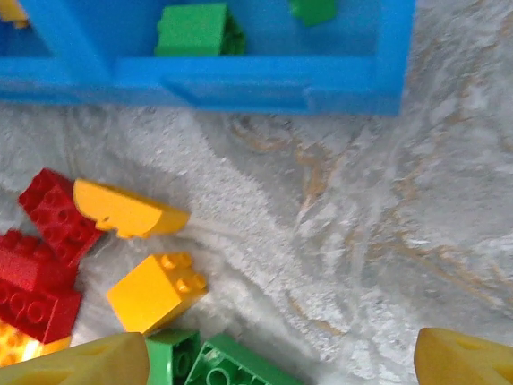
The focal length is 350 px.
Input: Which is closer to the fingertips of the gripper in this image, the blue bin at x=84, y=51 or the green brick at x=172, y=348?
Output: The green brick.
Input: In this photo, is the gripper on the right or the left side of the green lego at x=193, y=30?
Output: Right.
Input: If the robot picked up the green brick at x=172, y=348, which horizontal direction would it need to carry it to reach the red lego at x=71, y=233?
Output: Left.
